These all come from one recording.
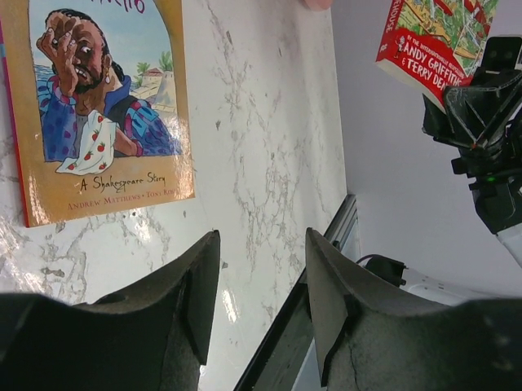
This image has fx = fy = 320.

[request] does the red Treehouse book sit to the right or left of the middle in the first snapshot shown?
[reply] right
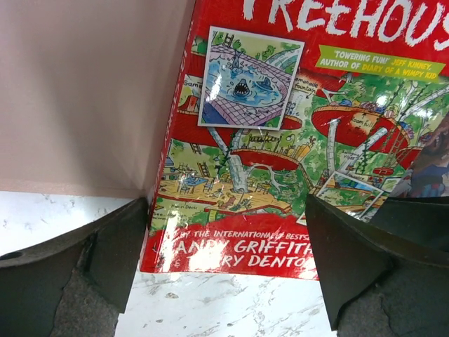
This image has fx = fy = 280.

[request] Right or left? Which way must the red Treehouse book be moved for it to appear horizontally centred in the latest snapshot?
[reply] left
